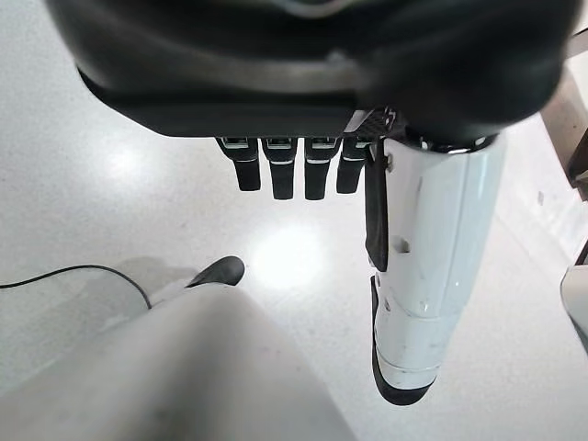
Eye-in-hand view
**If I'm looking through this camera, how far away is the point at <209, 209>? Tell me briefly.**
Somewhere near 0.737 meters.

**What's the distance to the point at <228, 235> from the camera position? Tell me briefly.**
It's 0.734 meters away.

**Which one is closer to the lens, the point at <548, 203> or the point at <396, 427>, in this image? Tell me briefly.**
That would be the point at <396, 427>.

